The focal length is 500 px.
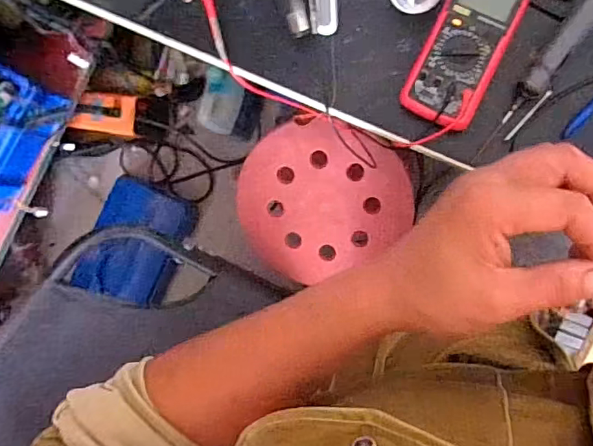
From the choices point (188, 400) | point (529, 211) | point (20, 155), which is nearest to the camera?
point (529, 211)

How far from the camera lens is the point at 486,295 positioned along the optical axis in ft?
0.712

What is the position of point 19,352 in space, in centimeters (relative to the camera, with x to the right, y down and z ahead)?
(-35.4, 16.5, 72.0)

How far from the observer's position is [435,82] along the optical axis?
0.576 metres

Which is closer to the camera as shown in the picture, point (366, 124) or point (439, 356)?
point (439, 356)

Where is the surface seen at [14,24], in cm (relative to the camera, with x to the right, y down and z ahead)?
(-59.0, -42.2, 111.9)

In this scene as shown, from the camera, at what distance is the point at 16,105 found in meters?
1.075

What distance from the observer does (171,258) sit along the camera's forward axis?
0.767 metres

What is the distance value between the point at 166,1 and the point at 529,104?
491mm

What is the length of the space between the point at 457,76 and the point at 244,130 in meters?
0.845

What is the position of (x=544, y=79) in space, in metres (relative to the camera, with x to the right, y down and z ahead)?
(0.296, -0.170, 0.558)

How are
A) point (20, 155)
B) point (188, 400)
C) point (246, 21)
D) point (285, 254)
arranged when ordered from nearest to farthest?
point (188, 400)
point (246, 21)
point (285, 254)
point (20, 155)

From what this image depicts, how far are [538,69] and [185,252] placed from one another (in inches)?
21.39

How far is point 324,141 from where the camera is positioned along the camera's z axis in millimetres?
852

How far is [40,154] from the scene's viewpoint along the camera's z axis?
3.904 feet

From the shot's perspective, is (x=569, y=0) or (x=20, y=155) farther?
(x=20, y=155)

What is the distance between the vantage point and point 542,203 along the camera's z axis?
0.211 m

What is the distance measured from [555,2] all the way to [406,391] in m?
0.539

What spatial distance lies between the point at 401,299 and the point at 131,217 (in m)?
1.189

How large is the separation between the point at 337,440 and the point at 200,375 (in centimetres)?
11.3

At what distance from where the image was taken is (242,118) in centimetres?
132.9

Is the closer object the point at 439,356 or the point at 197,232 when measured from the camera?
the point at 439,356

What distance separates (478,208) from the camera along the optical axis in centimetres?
21.7
